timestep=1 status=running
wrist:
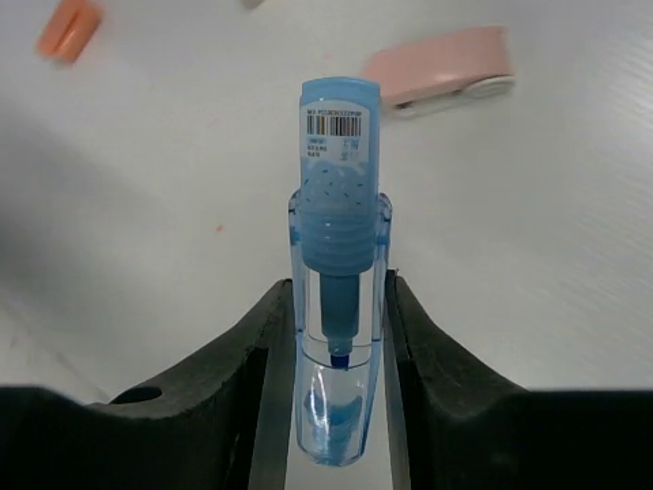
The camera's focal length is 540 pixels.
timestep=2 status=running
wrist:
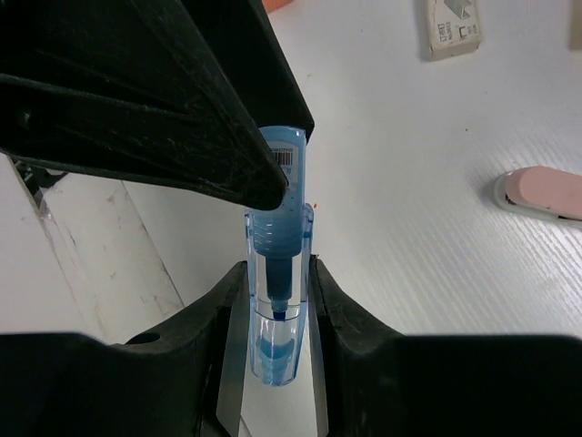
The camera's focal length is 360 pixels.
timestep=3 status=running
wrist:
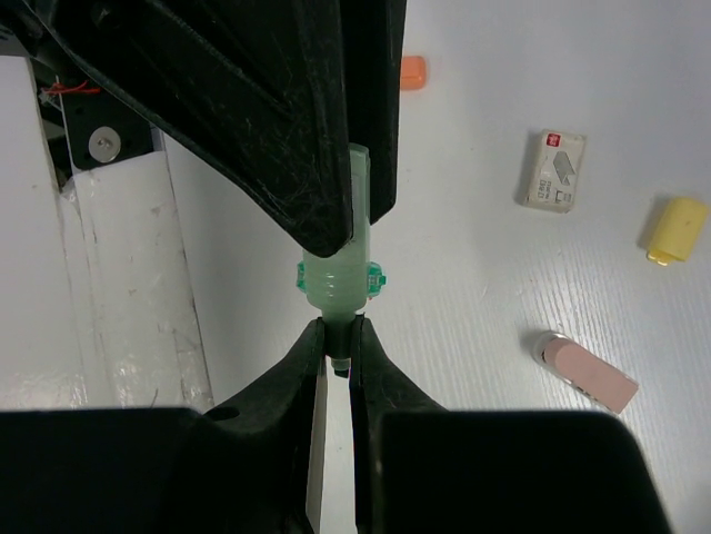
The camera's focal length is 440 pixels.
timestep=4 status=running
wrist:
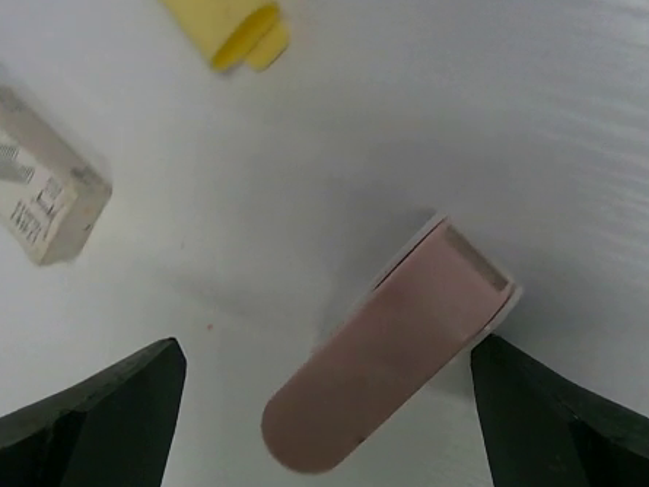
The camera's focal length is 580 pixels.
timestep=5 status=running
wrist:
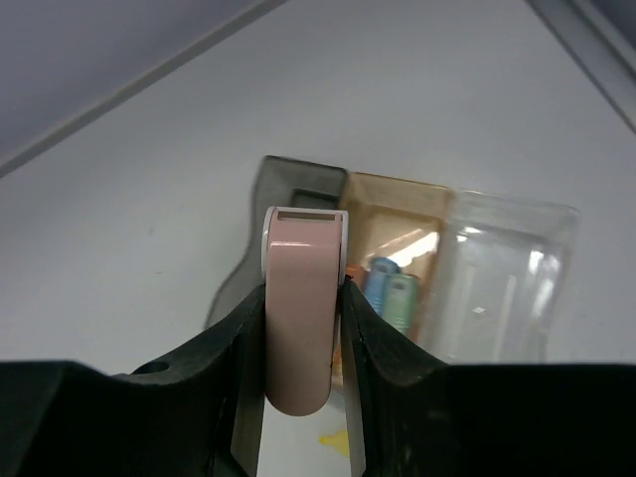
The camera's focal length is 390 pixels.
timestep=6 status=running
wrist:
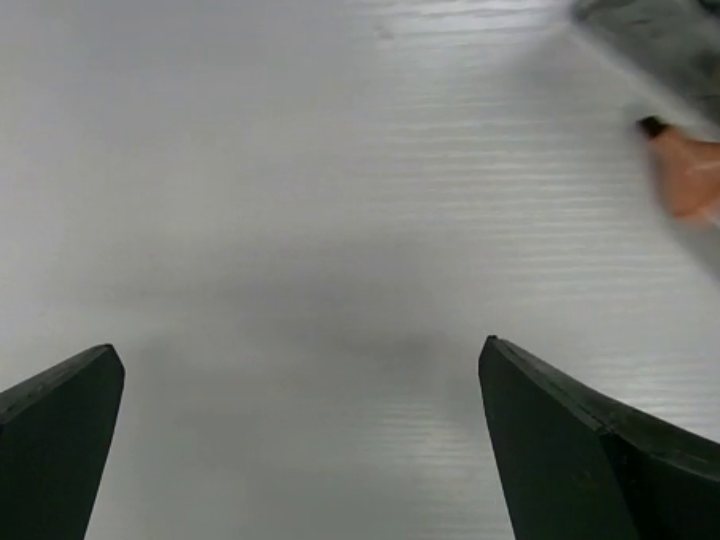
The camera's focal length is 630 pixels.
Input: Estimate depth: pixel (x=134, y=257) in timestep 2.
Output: About 12.6 inches from the camera.
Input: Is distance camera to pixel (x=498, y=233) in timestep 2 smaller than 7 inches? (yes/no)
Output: No.
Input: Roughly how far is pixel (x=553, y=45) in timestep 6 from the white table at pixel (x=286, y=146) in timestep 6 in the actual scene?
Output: That's roughly 3.1 inches.
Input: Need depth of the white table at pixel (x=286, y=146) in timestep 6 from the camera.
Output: It's roughly 7.3 inches from the lens.
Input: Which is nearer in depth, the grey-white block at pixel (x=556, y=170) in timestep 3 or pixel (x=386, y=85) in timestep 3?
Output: Pixel (x=386, y=85) in timestep 3, it seems.
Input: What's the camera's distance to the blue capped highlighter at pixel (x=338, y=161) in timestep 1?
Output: That's 5.1 inches.
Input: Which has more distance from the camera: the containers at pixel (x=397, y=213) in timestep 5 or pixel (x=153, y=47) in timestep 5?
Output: I'd go with pixel (x=153, y=47) in timestep 5.
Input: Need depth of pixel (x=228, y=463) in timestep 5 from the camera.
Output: Maybe 2.9 inches.
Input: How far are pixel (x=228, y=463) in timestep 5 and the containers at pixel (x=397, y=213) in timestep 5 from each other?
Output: Best guess: 12.0 inches.
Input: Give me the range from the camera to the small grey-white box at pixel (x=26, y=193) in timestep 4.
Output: About 7.1 inches from the camera.
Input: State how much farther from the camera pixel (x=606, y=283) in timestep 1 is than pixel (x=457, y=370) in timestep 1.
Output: The gap is 6.0 inches.
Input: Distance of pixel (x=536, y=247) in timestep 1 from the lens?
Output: I'd estimate 9.7 inches.
